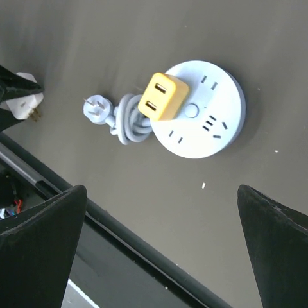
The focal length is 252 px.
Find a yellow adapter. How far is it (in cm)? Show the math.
Location: (163, 96)
Endpoints: (152, 120), (174, 77)
Span in the image = √((174 - 152)² + (120 - 77)²) = 48 px
True span ≈ 4.4 cm
Distance from the camera = focal length · true span / span in the image = 252 · 4.4 / 48 = 23.1 cm
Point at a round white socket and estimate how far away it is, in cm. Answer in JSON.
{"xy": [200, 109], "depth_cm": 25.6}
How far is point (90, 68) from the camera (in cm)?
34.3
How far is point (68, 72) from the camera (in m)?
0.36
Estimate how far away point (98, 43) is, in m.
0.33
